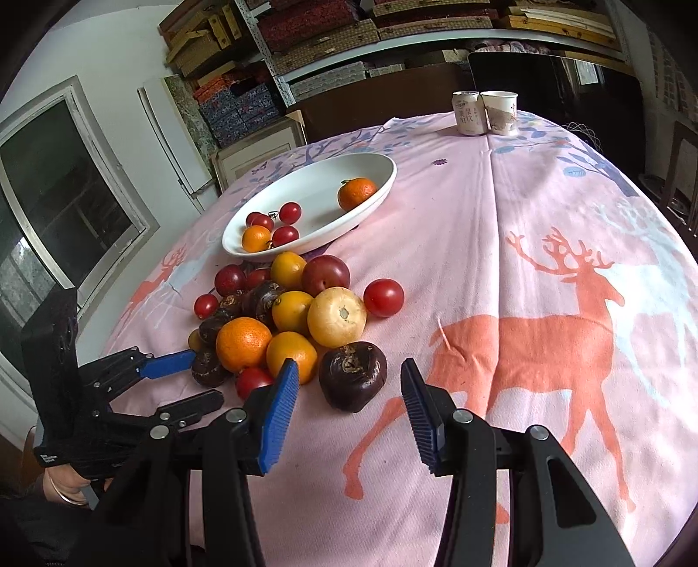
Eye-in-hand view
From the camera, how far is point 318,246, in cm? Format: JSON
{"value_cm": 27.4}
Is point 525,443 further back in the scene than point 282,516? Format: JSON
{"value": false}
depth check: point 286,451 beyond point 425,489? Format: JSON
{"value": true}
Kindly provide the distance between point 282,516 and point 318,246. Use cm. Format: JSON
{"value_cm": 24.1}
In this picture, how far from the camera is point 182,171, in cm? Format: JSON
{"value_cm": 123.7}
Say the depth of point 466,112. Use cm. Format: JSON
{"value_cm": 38.8}
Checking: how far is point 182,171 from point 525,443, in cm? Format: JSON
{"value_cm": 177.4}
